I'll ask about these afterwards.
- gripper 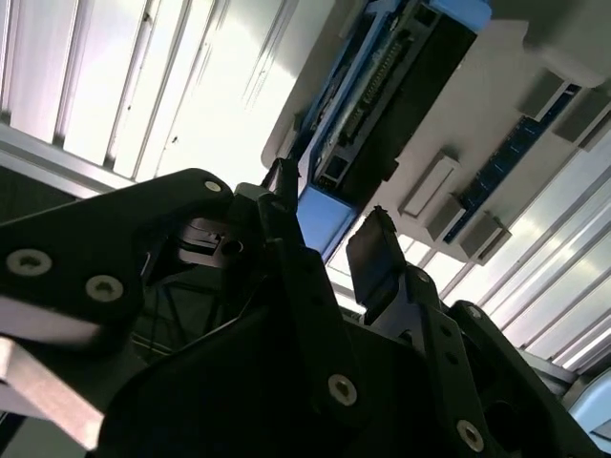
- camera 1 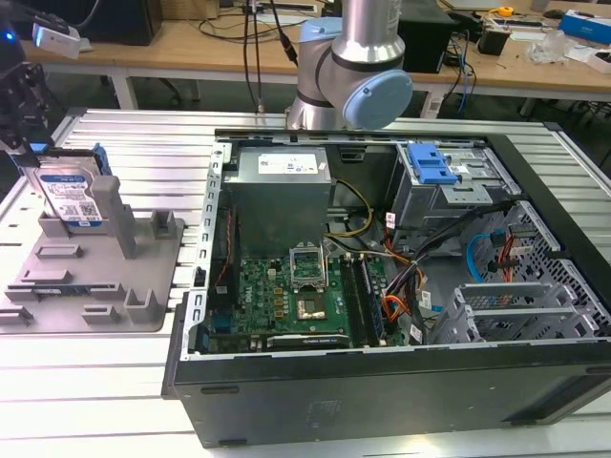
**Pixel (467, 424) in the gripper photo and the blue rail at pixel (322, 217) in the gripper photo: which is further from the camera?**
The blue rail at pixel (322, 217) in the gripper photo sits farther back.

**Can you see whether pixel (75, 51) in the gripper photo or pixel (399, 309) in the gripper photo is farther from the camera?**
Pixel (75, 51) in the gripper photo lies farther out.

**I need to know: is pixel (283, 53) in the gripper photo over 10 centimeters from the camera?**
Yes.

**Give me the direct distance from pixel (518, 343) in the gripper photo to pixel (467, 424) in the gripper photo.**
About 39.1 centimeters.

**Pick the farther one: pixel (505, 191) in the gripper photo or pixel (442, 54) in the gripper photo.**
Pixel (505, 191) in the gripper photo, I'd say.

